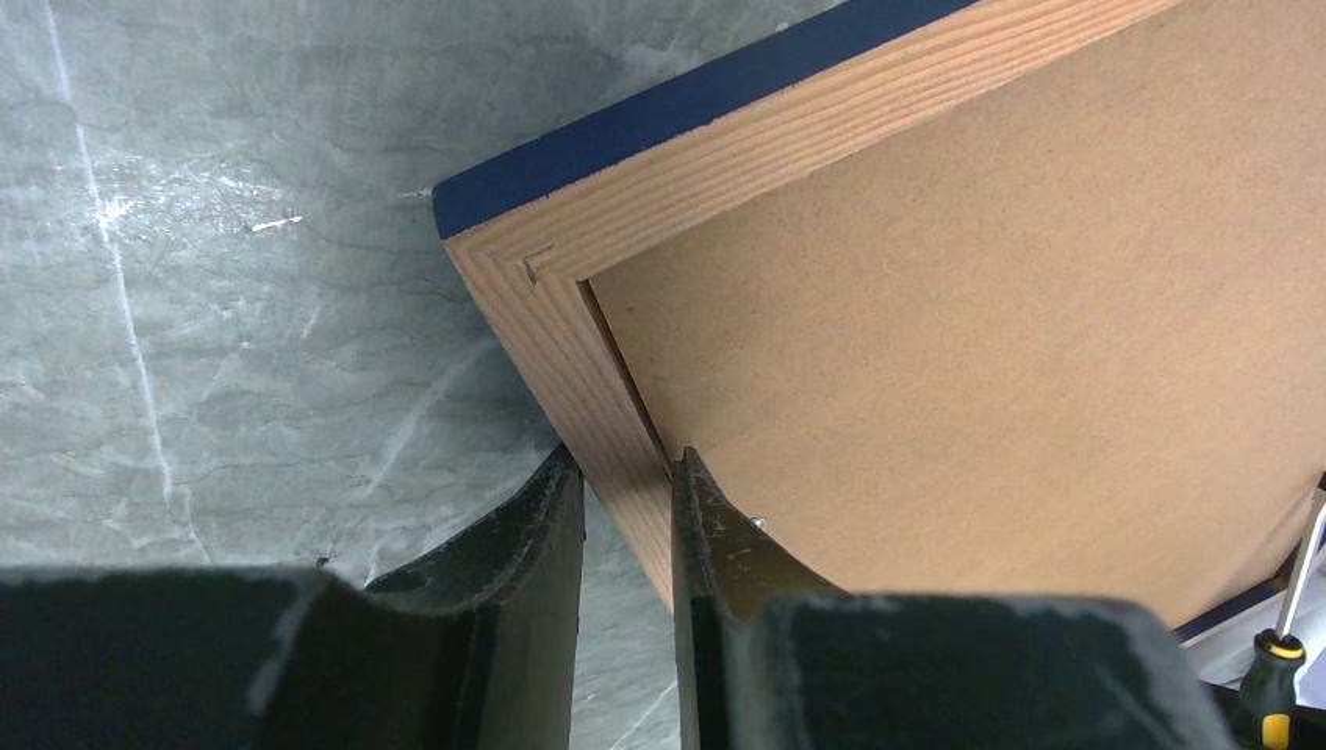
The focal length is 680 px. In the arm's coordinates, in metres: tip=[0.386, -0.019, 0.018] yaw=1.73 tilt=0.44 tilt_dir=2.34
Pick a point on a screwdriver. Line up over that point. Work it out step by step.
Screwdriver: pixel (1268, 699)
Where the gripper would land: (633, 458)
Offset right in the picture ~ 0.356 m
Offset up in the picture ~ -0.265 m
Picture right, in the arm's axes = (cos(yaw), sin(yaw)) = (cos(1.73), sin(1.73)) = (-0.159, 0.987)
Picture up, in the arm's axes = (-sin(yaw), cos(yaw)) = (-0.987, -0.159)
Move = offset right * picture right + offset up * picture up = 0.356 * (-0.159, 0.987) + (-0.265) * (-0.987, -0.159) = (0.205, 0.394) m
New position = tip + move = (0.386, -0.019) + (0.205, 0.394) = (0.591, 0.375) m
Length of the move = sqrt(0.205**2 + 0.394**2) = 0.444 m
Lined up before moving (within 0.02 m)? 0.444 >= 0.02, so no
